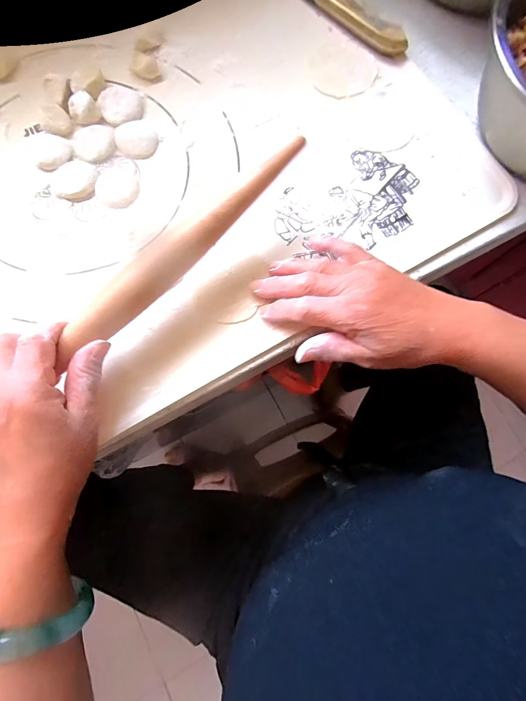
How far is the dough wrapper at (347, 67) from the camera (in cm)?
35.1
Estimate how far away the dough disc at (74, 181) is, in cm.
31.8
